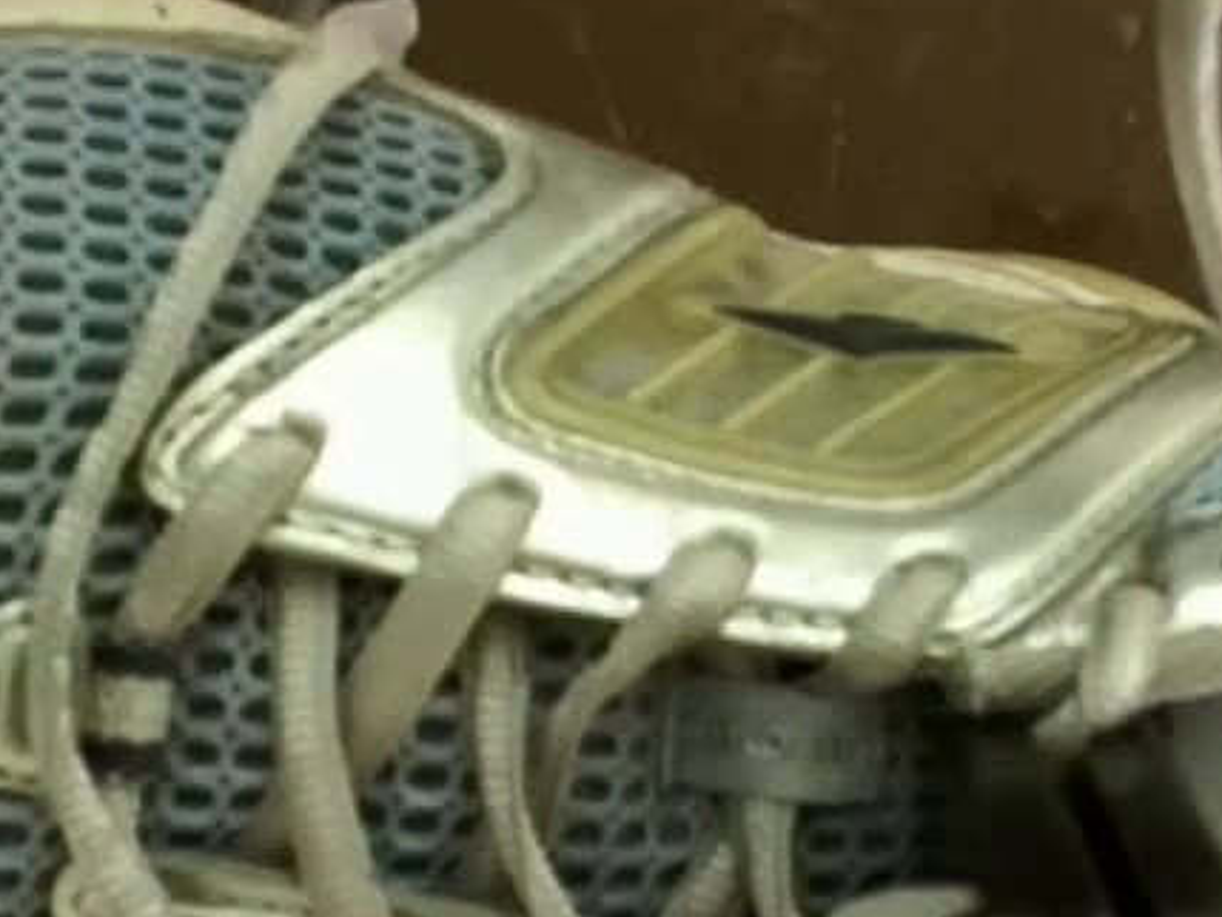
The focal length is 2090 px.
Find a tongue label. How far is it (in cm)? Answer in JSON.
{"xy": [753, 739], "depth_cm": 17.2}
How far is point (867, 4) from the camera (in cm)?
31.5
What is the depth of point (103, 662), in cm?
16.2
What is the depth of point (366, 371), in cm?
17.2
